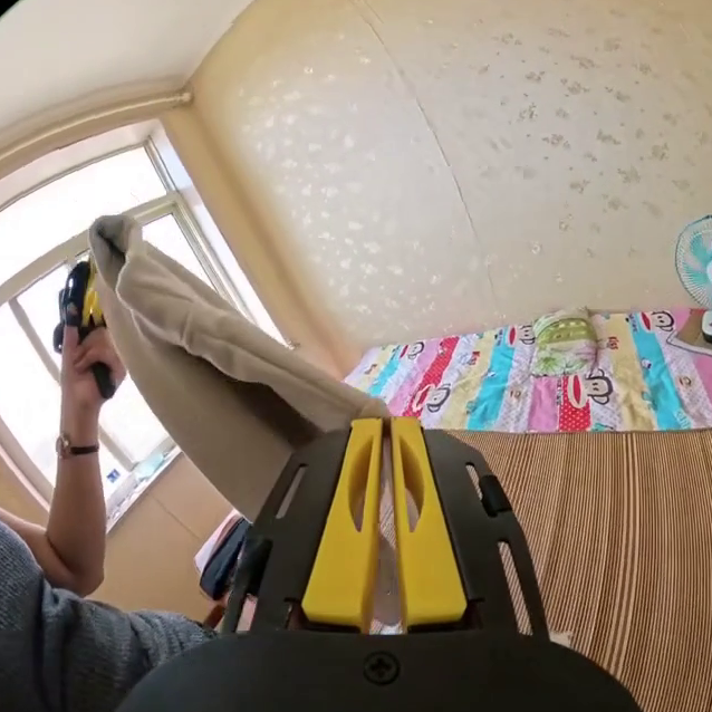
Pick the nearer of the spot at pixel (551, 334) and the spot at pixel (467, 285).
spot at pixel (551, 334)
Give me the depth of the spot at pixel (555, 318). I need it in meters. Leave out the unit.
1.43
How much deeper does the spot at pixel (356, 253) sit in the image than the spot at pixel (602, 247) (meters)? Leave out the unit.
0.86
